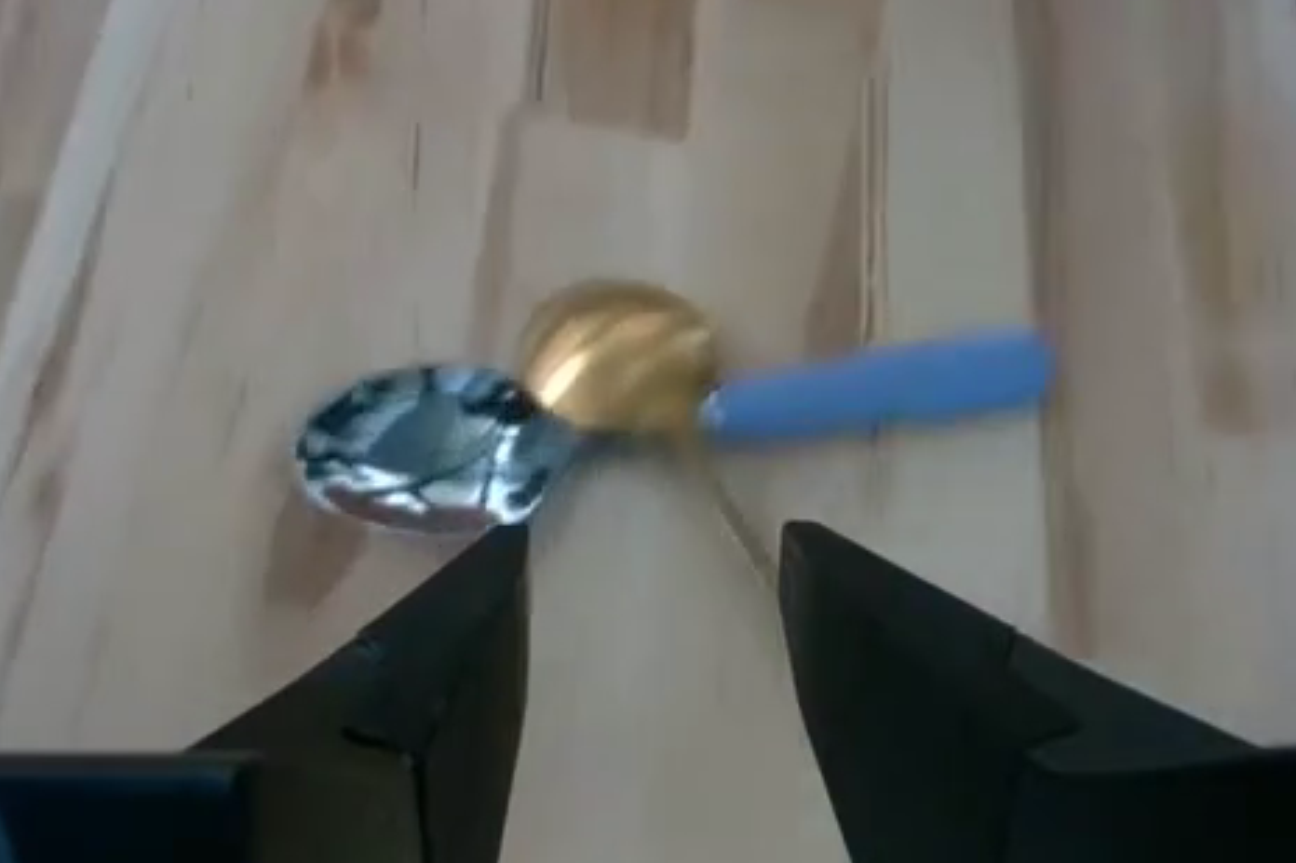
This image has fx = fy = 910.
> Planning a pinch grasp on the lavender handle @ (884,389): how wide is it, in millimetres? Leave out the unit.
18
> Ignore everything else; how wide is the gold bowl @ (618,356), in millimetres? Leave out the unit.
38
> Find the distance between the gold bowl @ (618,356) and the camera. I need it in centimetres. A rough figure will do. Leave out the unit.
18
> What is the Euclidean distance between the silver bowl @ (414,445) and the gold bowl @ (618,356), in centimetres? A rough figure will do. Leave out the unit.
4
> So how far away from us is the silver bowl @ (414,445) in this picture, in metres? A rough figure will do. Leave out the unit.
0.16
